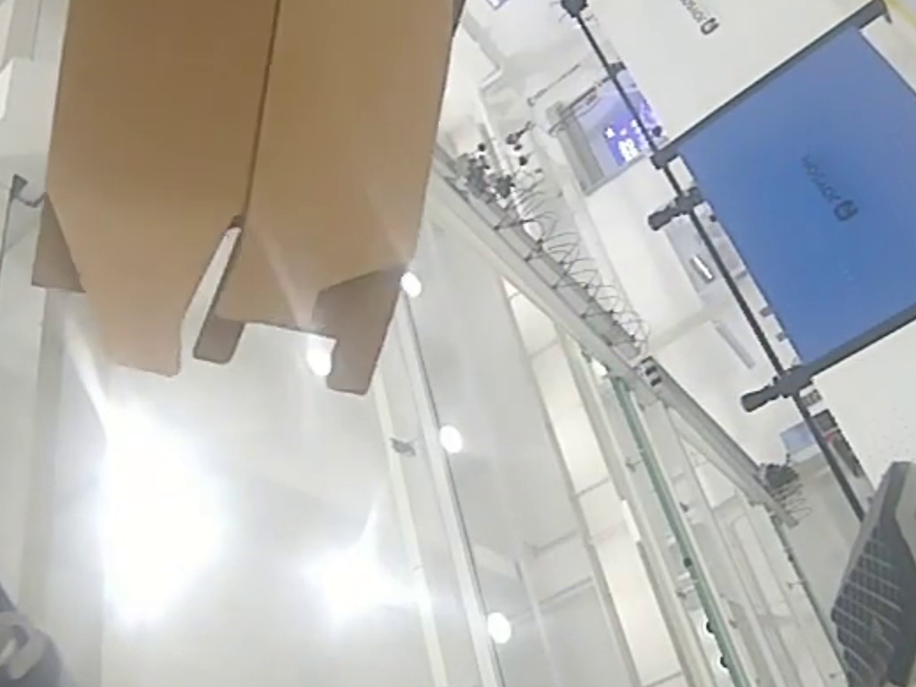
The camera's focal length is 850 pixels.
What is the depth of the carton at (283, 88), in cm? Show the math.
True span ≈ 13.0 cm
Endpoints: (63, 40), (437, 122)
Apparent span = √((437 - 63)² + (122 - 40)²) = 383 px
Depth = focal length × true span / apparent span = 850 × 13.0 / 383 = 28.9 cm
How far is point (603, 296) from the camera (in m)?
7.048
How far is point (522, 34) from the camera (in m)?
6.815
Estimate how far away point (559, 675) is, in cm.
584.7
